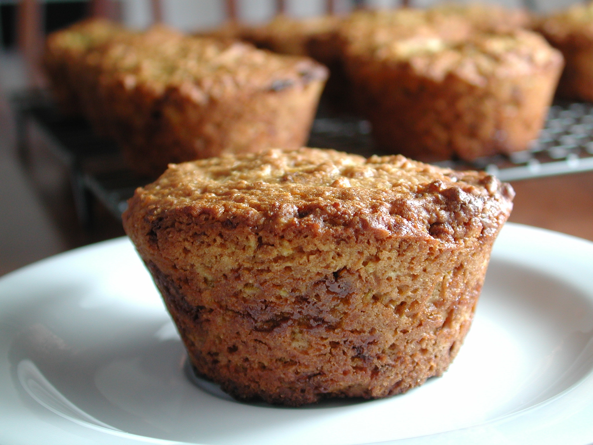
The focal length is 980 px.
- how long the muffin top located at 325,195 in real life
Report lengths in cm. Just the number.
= 7
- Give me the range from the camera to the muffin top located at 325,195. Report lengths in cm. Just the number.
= 18
